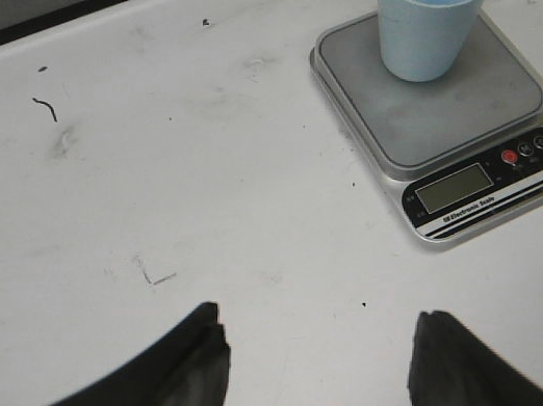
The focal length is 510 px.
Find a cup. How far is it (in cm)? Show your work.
Position in the image: (423, 33)
Endpoints: (380, 41), (464, 41)
Size in the image = 464 - 380 = 84 px
Real size: about 5.9 cm
Depth = focal length * real size / size in the image = 510 * 5.9 / 84 = 35.8 cm
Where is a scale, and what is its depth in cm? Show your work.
Position in the image: (467, 150)
Endpoints: (367, 158), (527, 62)
Size in the image = sqrt((527 - 367)^2 + (158 - 62)^2) = 187 px
Real size: about 14.8 cm
Depth = focal length * real size / size in the image = 510 * 14.8 / 187 = 40.4 cm
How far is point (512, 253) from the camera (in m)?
0.370
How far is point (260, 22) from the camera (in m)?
0.472
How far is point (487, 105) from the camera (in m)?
0.383
